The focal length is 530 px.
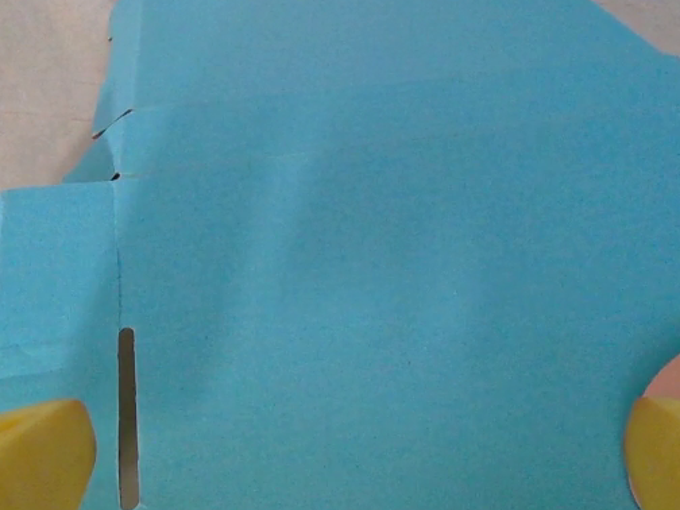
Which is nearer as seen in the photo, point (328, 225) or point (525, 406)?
point (525, 406)

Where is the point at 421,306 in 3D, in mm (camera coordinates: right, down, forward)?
(20, 13, 132)

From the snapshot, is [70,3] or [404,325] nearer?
[404,325]

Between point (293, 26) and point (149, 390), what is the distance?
14.5 cm

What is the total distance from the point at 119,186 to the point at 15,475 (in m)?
0.09

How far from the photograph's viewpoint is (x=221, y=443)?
0.12 metres

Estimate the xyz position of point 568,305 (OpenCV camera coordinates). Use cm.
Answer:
(5.9, 1.3, 13.5)

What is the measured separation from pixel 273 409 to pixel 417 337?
0.123ft

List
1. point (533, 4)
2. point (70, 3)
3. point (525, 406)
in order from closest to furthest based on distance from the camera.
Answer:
point (525, 406), point (533, 4), point (70, 3)

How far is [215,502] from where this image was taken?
0.11 metres

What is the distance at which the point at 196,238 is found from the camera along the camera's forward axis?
0.14 meters

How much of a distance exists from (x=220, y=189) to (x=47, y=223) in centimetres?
4.5

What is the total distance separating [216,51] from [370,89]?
58 millimetres

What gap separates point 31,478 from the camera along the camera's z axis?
3.16 inches

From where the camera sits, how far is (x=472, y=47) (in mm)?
192

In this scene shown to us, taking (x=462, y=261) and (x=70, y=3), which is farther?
(x=70, y=3)

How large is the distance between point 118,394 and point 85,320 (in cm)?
2.1

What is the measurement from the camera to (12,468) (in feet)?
0.25

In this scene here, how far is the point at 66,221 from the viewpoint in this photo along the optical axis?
14.0 cm

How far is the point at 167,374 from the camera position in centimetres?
12.1

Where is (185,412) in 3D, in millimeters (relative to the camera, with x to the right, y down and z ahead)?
(-33, 34, 117)

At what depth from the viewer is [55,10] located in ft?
0.81

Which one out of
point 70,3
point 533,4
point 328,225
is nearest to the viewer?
point 328,225
